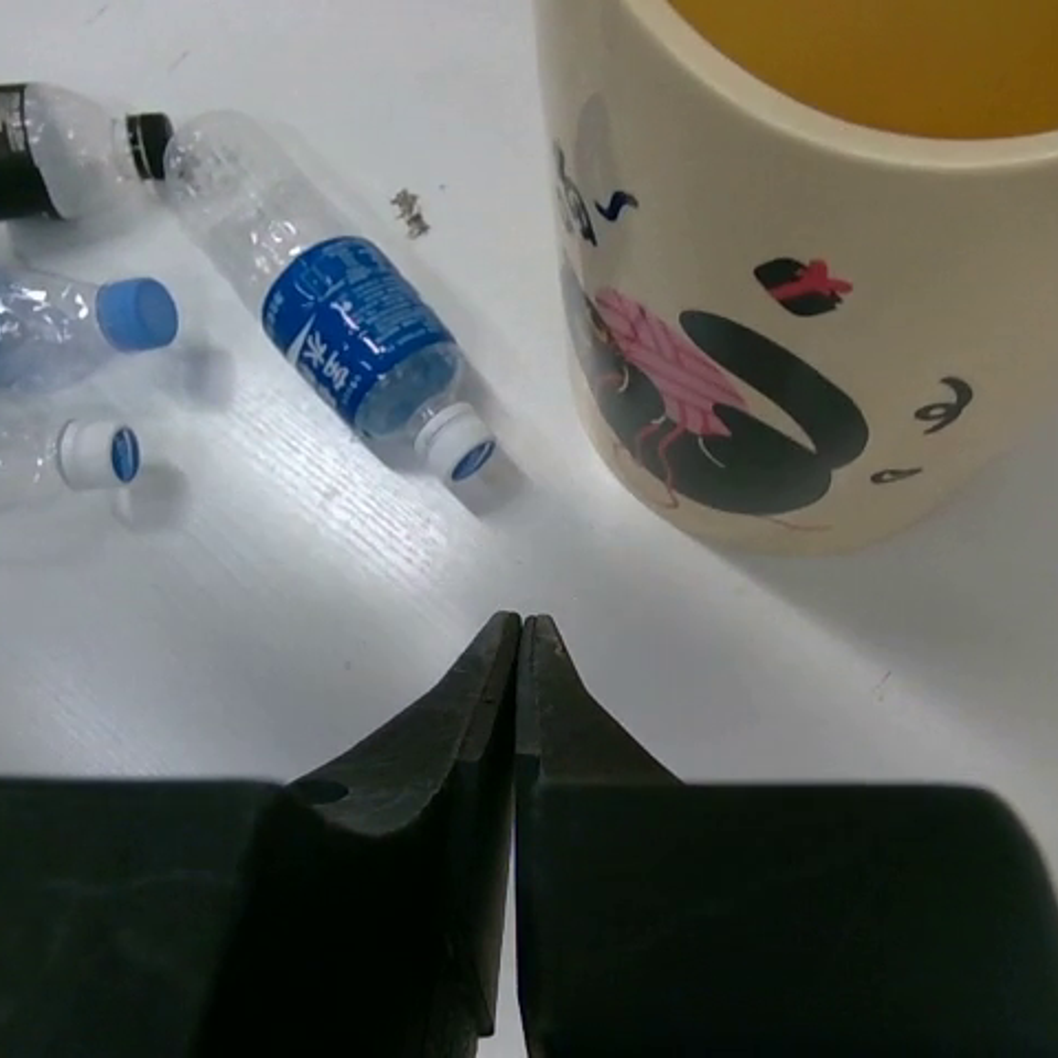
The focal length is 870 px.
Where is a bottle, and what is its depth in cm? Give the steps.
Location: (331, 303)
Endpoints: (277, 345), (381, 253)
Span in the image = √((381 − 277)² + (345 − 253)²) = 139 px
Actual span ≈ 6.1 cm
Depth = focal length × actual span ÷ span in the image = 870 × 6.1 ÷ 139 = 38.2 cm
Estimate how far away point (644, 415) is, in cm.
30.7
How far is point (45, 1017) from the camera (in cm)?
2.8
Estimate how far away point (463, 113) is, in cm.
46.0
